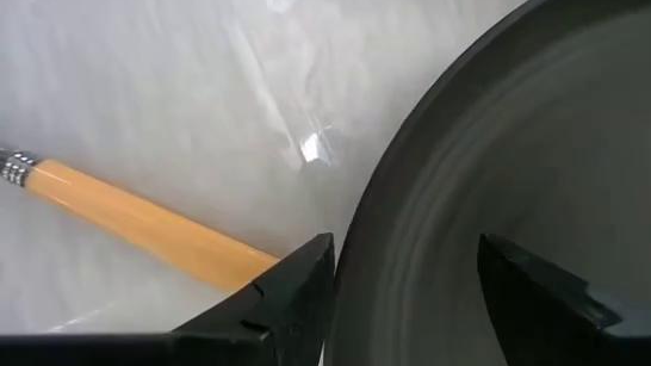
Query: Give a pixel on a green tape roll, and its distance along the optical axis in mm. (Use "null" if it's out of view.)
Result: null
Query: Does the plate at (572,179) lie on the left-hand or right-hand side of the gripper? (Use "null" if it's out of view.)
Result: Right for the plate at (572,179).
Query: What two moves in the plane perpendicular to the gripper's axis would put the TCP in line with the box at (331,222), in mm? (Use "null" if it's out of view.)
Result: null
